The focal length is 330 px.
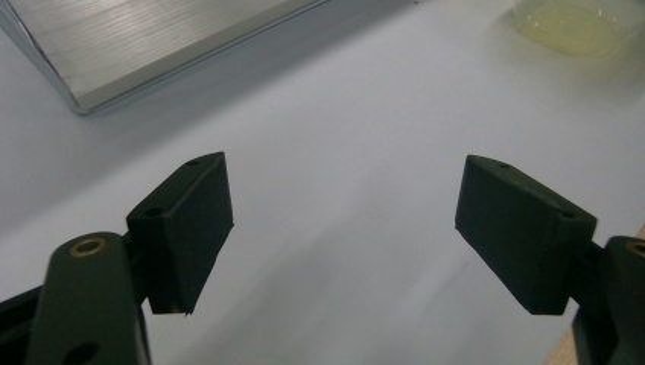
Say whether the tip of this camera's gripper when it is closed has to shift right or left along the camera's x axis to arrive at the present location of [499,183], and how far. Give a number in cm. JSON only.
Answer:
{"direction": "right", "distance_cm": 3.8}

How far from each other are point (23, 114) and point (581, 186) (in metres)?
0.311

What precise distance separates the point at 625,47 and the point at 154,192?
324 mm

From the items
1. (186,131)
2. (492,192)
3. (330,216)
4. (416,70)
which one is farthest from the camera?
(416,70)

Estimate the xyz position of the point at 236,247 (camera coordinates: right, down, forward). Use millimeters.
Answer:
(-39, 29, 150)

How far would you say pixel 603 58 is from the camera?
0.233 m

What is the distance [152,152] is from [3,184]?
71mm

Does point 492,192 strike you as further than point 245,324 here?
No

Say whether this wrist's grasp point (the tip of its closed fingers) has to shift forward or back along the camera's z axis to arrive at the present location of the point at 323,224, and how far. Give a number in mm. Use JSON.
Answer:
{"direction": "forward", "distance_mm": 46}

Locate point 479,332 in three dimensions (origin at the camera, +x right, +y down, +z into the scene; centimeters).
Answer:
(6.5, 6.2, 13.5)

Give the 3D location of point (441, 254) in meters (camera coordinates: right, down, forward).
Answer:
(0.055, 0.033, 0.152)

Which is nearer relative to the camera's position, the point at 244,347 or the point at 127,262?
the point at 127,262

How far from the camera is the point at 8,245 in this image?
5.81 inches

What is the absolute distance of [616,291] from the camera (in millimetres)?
60

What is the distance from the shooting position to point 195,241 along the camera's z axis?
0.272ft

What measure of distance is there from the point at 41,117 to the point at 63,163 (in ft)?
0.127

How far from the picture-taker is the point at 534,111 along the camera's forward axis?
0.663 feet

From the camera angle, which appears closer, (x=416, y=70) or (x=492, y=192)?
(x=492, y=192)

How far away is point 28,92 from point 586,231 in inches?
10.65

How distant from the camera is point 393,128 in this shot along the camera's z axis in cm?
19.0

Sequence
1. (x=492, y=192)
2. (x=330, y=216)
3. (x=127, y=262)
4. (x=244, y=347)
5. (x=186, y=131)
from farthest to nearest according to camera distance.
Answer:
(x=186, y=131) > (x=330, y=216) > (x=244, y=347) > (x=492, y=192) > (x=127, y=262)

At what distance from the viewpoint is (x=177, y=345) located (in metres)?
0.129

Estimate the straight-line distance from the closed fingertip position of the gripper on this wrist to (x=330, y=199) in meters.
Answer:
0.054

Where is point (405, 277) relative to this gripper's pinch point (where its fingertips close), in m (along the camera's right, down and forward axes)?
(0.027, 0.040, 0.034)

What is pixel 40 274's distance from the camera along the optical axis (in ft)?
0.464

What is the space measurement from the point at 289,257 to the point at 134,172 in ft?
0.304

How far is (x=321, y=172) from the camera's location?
17.3 cm
